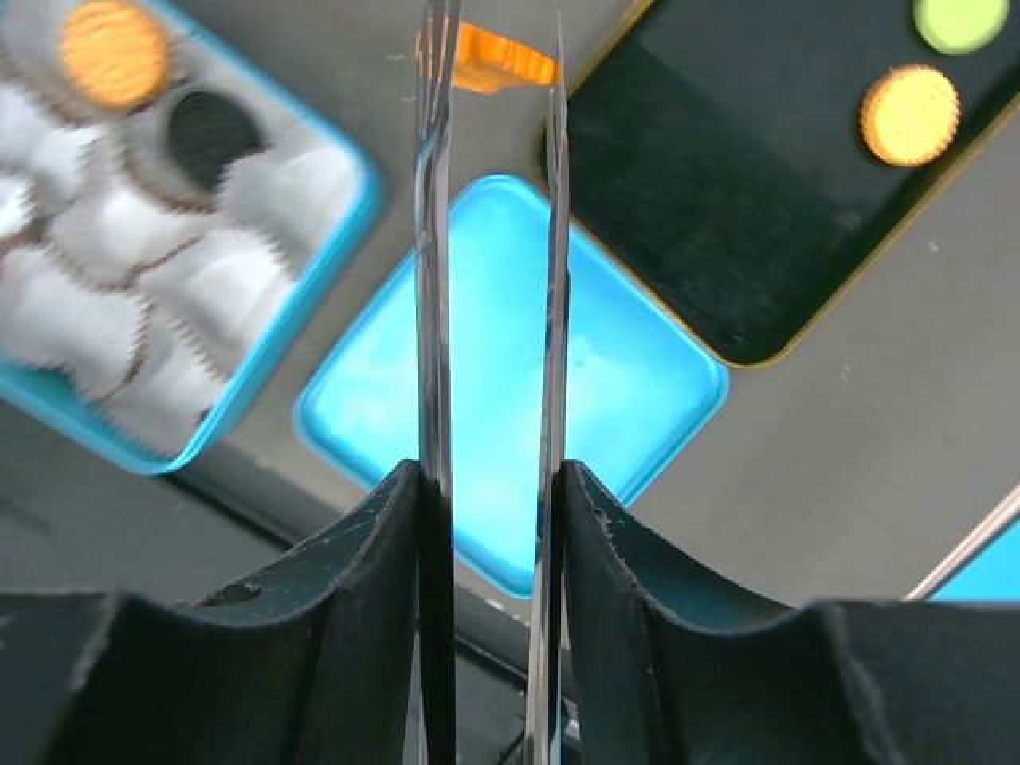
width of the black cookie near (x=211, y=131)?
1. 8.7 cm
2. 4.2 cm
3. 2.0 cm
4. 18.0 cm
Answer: 2.
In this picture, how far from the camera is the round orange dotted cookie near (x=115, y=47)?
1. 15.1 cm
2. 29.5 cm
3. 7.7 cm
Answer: 2.
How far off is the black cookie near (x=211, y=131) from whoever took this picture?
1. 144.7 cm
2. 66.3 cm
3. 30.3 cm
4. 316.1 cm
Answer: 3.
